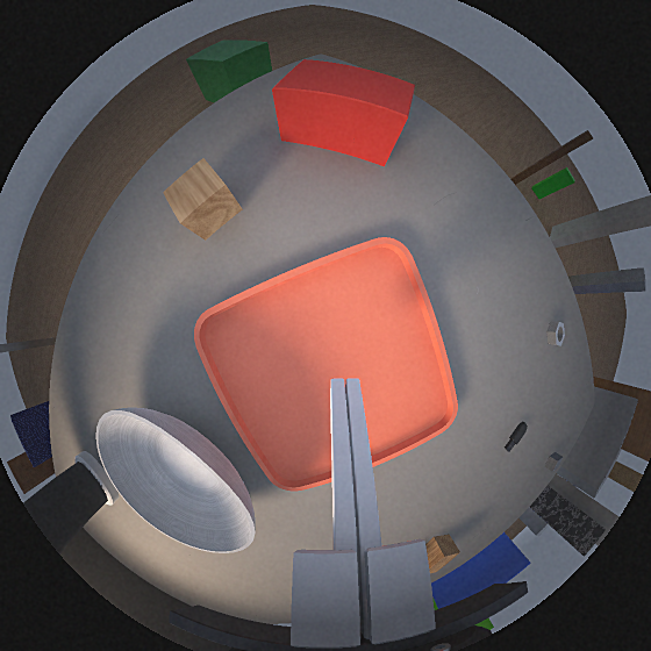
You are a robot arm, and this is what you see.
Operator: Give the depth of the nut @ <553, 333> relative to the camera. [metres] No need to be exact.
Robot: 0.14 m.
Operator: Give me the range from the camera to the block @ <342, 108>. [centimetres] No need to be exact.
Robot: 9 cm.
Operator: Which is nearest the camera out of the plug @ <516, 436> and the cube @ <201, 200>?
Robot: The cube.
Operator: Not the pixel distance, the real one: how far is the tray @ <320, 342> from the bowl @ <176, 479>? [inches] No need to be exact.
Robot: 8 in.
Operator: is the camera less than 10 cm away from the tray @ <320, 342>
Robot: No.
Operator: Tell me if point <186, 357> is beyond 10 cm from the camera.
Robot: Yes.
